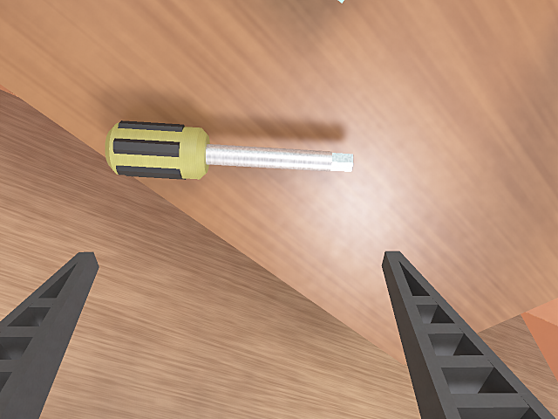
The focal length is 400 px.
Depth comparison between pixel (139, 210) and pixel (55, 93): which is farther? Pixel (139, 210)
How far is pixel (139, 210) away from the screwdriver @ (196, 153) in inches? ~16.5 inches
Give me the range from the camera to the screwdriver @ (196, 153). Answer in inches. ~6.7 inches
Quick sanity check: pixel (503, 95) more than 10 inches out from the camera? No
